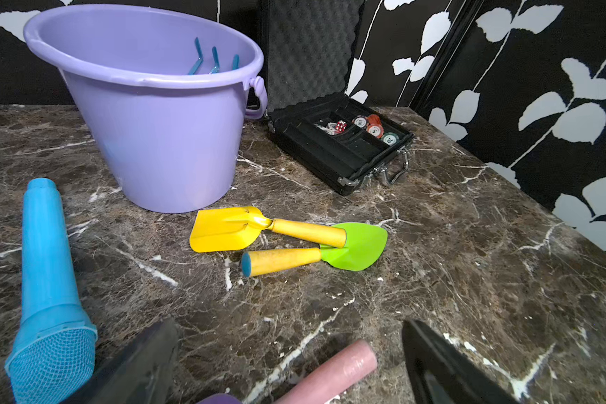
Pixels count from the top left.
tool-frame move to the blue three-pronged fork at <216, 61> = 100 millimetres to the left, 99 millimetres up and 315 millimetres forward
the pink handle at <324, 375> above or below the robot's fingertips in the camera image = below
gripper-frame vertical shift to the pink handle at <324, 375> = 132 millimetres down
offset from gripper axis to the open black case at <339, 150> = 105 millimetres to the right and 46 millimetres down
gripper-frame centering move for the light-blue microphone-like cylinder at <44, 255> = 202 millimetres to the left and 41 millimetres down
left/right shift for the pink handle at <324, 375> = 32 millimetres to the right
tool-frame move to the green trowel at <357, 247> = 97 millimetres to the right, 115 millimetres down and 199 millimetres forward
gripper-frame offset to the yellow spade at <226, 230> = 74 millimetres to the left, 74 millimetres down and 175 millimetres forward
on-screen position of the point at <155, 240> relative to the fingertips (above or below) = above
